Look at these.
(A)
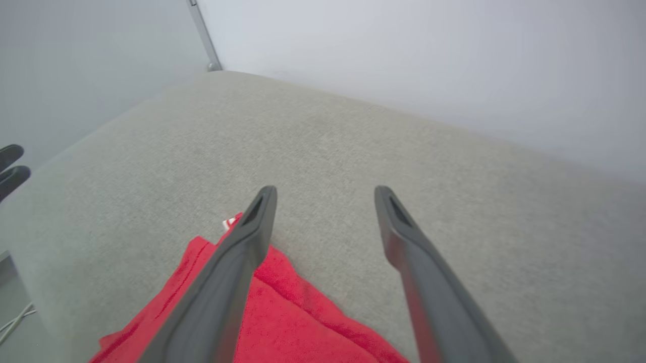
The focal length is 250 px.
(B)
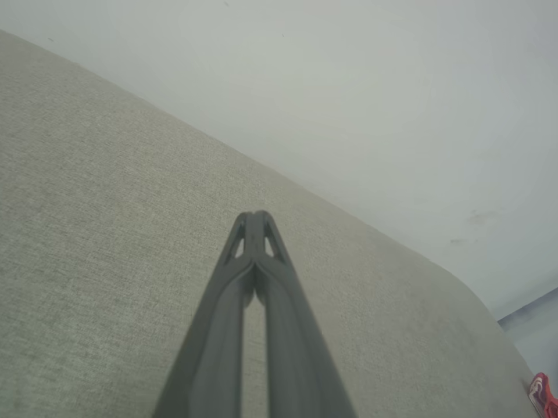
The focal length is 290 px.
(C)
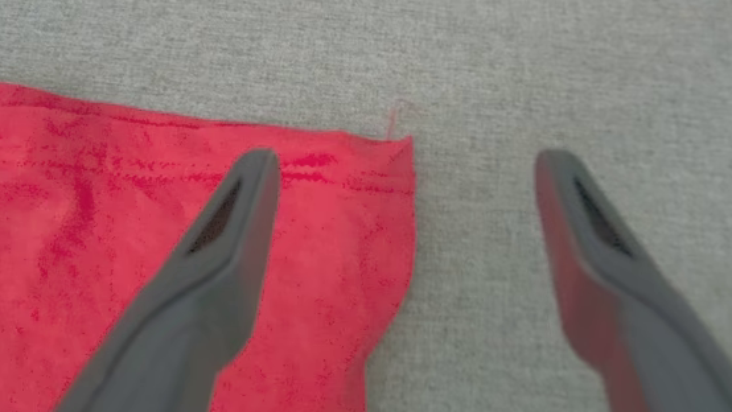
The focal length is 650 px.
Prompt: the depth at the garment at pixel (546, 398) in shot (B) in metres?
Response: 0.416m

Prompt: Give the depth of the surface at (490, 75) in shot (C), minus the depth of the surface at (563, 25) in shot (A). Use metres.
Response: -0.128m

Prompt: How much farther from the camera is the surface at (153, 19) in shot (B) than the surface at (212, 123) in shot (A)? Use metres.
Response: 0.082m

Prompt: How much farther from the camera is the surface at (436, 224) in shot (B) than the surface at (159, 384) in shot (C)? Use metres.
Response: 0.743m

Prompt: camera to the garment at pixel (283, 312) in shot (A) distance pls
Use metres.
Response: 0.190m

